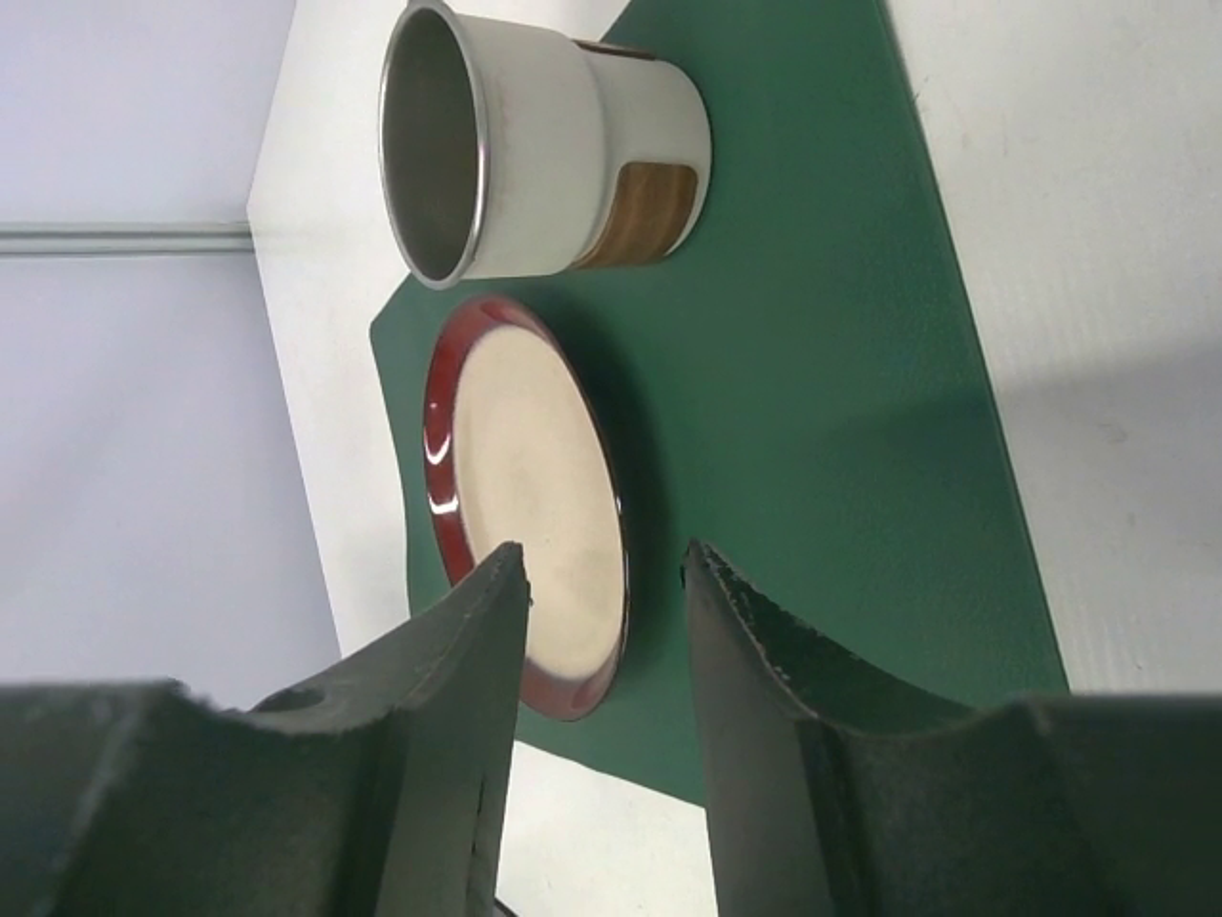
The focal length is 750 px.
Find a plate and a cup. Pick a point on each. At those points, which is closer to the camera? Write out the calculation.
Plate: at (516, 449), depth ≈ 36.5 cm
Cup: at (545, 151), depth ≈ 19.6 cm
Comparison: 19.6 < 36.5
Closer: cup
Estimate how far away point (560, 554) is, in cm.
34.6
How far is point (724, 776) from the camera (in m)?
0.098
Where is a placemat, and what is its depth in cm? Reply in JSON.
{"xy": [787, 381], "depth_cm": 22.7}
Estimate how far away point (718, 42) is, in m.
0.226
